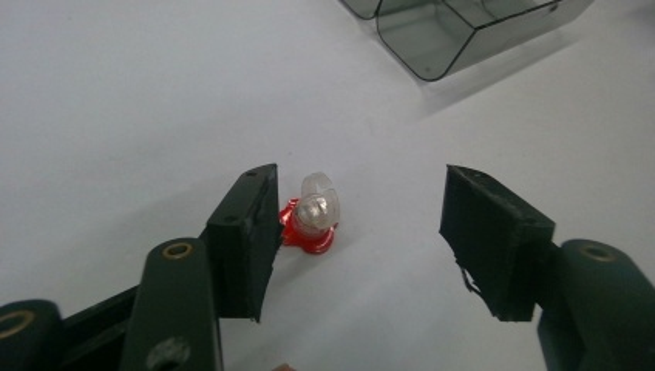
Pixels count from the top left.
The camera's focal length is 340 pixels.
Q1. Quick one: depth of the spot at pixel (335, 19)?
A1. 216mm

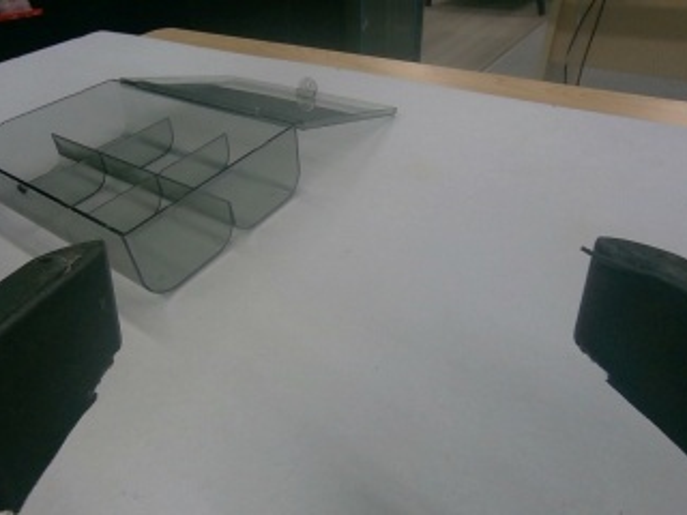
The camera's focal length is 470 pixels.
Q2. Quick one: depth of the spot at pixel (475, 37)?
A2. 2646mm

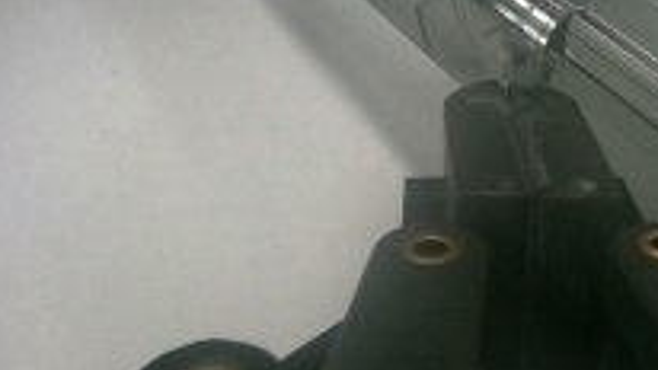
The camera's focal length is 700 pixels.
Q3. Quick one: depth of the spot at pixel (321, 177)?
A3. 142mm

